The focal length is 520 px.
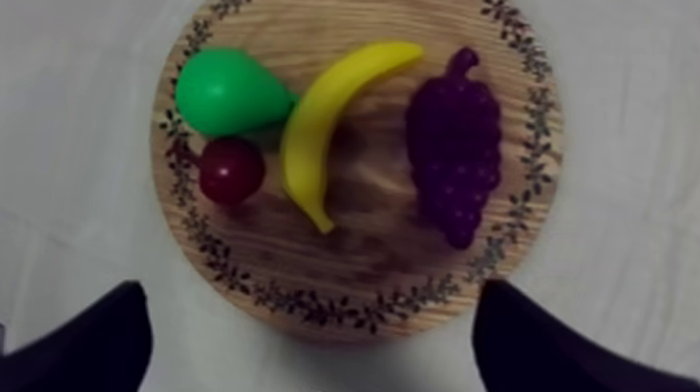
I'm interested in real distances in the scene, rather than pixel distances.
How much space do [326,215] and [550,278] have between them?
0.170 m

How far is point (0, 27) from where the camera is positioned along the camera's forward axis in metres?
0.412

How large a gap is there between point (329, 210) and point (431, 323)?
10.8 cm

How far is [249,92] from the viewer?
13.20 inches

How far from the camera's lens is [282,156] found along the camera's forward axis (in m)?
0.348

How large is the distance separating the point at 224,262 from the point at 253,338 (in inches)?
2.42

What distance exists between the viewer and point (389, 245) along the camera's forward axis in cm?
36.2

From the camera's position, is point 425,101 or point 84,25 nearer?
point 425,101

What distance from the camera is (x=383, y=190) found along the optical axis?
1.203 feet

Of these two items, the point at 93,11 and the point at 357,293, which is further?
the point at 93,11

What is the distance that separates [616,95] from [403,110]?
6.65 inches

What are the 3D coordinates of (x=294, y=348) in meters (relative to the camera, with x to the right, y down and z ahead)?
(-0.040, 0.113, 0.369)

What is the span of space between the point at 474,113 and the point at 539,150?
0.068 m

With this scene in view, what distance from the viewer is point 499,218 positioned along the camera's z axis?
0.351 metres

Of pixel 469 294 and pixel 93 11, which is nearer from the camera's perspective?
pixel 469 294

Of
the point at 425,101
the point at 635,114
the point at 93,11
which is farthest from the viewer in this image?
the point at 93,11

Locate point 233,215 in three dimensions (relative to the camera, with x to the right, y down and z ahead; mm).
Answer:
(-85, 15, 372)

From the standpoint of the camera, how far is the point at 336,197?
37.0 cm

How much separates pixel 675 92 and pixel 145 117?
1.407ft

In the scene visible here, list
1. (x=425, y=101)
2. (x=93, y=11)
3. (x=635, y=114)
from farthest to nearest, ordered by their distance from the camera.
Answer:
(x=93, y=11)
(x=635, y=114)
(x=425, y=101)

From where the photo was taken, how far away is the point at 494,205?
352 millimetres

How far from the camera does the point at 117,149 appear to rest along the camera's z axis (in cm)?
39.1

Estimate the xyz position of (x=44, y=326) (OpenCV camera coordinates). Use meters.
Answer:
(-0.269, 0.115, 0.389)
